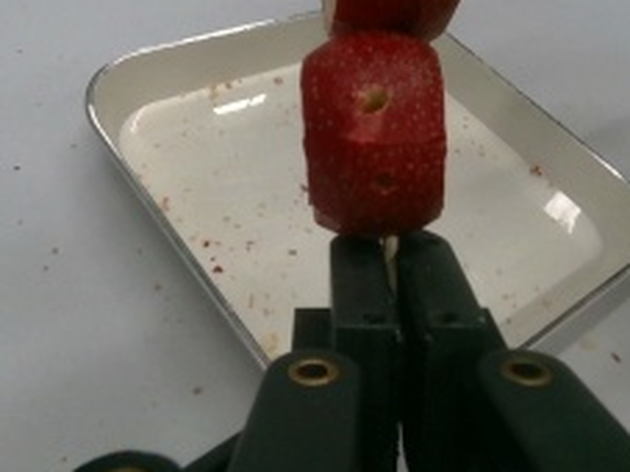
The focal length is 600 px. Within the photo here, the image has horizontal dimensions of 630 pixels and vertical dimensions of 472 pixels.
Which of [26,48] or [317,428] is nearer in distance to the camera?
[317,428]

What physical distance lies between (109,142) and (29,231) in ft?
0.111

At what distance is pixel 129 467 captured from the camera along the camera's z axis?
0.060 metres

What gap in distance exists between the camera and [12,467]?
13.2 cm

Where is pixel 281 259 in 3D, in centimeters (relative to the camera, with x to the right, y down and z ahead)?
(-1.0, 0.7, 17.8)

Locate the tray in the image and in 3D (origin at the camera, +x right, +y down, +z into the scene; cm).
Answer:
(192,142), at (-4.1, -3.1, 20.3)

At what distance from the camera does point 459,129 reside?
0.777ft

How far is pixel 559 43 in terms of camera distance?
1.007ft

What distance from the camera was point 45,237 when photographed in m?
0.171

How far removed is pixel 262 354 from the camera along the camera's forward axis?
0.140 m

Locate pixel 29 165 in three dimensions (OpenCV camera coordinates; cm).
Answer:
(-8.8, -2.2, 18.7)

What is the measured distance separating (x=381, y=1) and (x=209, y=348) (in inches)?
4.06

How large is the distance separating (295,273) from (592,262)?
10.4 cm

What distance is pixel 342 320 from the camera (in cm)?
7.7

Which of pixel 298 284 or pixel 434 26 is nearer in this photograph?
pixel 434 26

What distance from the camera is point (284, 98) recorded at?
22.7 cm

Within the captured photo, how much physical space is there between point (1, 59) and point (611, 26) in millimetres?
304

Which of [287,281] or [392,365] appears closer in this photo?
[392,365]
